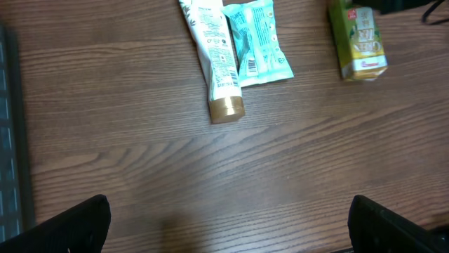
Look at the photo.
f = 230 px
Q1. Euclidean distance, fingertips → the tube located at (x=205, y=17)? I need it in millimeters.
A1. 305 mm

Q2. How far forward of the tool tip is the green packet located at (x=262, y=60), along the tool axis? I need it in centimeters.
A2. 28 cm

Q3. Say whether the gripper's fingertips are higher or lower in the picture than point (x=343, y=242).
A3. higher

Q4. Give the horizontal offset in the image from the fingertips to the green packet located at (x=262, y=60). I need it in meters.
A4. 0.06 m right

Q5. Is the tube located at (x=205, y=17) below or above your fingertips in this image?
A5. above

